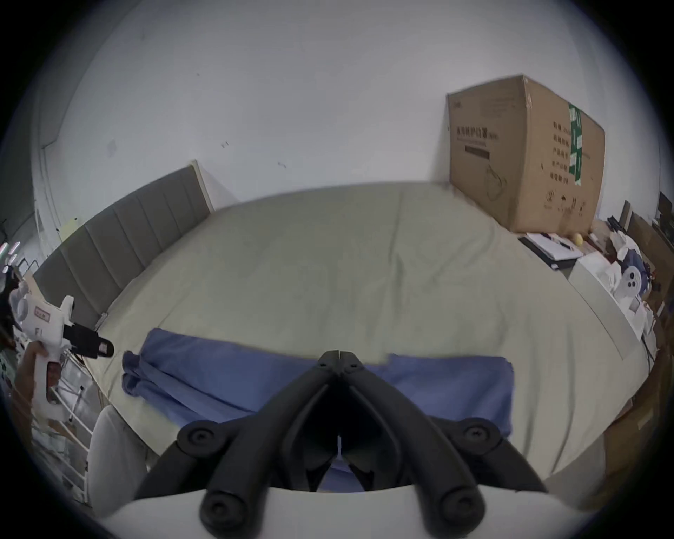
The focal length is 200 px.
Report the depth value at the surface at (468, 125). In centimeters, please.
58.5 centimeters
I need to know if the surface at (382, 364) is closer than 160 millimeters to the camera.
no
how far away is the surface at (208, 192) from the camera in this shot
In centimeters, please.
112.3 centimeters
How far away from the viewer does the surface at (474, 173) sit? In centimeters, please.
65.6 centimeters
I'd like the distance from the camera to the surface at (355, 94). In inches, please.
29.0 inches
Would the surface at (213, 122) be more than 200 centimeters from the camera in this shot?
no
